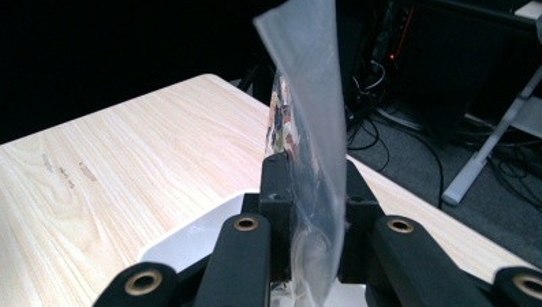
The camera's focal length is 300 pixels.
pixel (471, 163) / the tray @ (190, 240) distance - 154.9 centimeters
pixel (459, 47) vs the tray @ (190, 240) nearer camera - the tray @ (190, 240)
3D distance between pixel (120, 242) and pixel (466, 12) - 97.7 centimeters
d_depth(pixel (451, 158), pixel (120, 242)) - 115.7 centimeters
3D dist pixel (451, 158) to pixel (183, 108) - 144.5 centimeters
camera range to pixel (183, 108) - 54.6 centimeters
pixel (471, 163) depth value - 141.2 centimeters
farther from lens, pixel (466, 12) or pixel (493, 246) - pixel (466, 12)
